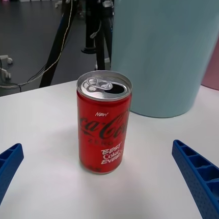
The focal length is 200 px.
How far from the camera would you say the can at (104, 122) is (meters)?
Around 0.177 meters.
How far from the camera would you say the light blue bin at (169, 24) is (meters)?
Around 0.227 meters.
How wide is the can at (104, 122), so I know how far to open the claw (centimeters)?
Around 4.8 centimeters.
